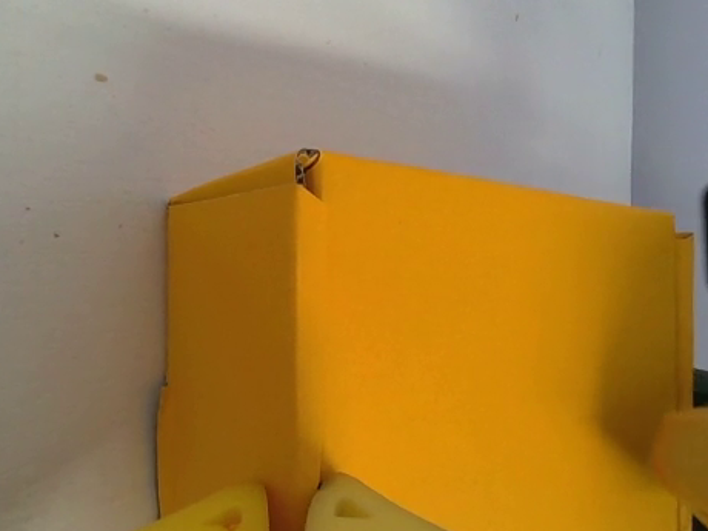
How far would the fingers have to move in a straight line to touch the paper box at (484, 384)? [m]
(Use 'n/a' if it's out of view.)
0.052

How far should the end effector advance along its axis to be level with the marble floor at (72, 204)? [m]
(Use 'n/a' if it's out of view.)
n/a

